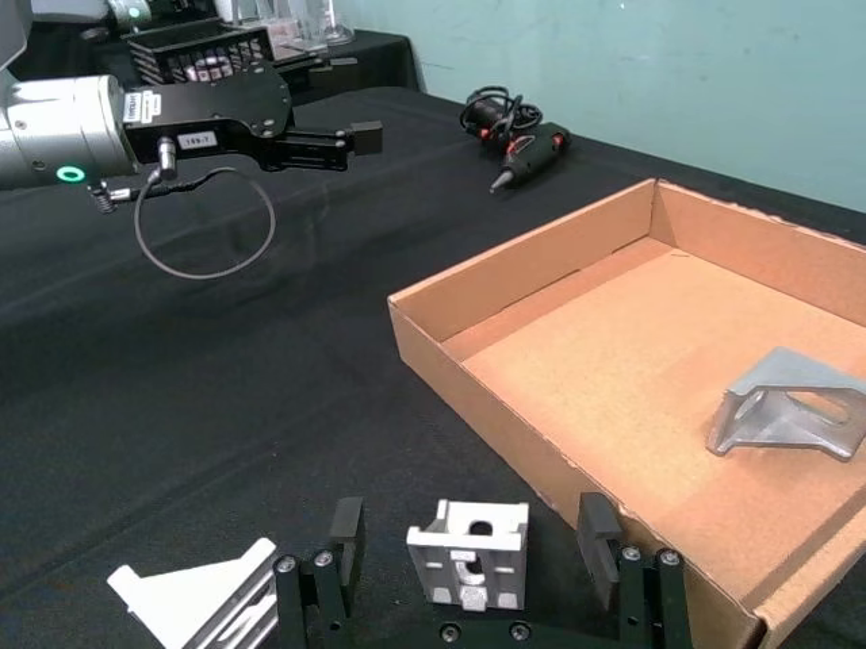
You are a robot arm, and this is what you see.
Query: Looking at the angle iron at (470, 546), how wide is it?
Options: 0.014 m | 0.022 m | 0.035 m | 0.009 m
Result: 0.035 m
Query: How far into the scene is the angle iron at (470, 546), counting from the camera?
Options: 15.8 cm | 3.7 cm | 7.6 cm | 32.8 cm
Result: 15.8 cm
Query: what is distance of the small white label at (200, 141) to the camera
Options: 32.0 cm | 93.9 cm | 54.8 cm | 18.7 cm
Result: 32.0 cm
